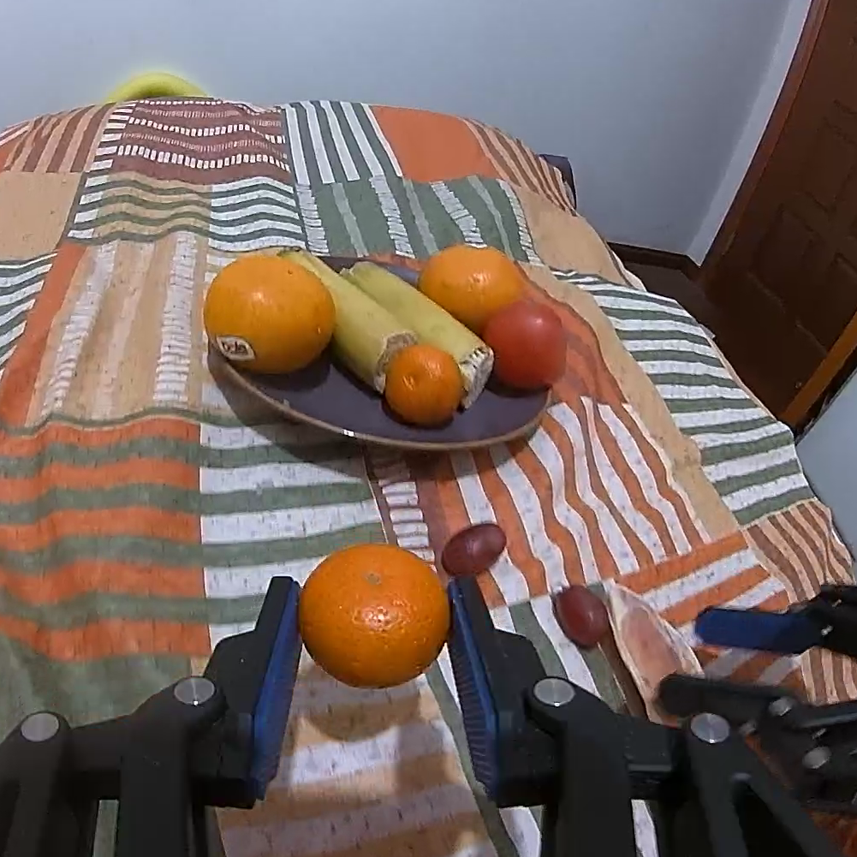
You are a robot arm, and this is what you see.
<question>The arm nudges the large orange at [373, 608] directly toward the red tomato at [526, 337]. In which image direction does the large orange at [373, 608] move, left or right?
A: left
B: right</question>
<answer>B</answer>
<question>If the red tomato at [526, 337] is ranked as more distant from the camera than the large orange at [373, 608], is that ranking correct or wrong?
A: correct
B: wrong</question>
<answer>A</answer>
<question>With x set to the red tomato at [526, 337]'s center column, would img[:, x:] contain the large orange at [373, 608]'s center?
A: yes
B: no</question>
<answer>B</answer>
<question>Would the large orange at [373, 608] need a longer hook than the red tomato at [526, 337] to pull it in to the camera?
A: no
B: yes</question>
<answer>A</answer>
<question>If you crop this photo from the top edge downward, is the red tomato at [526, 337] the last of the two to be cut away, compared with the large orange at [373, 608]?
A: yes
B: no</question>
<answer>B</answer>
